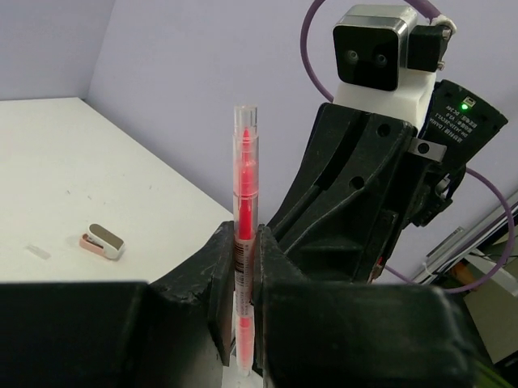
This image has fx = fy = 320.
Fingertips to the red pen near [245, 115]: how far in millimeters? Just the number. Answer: 61
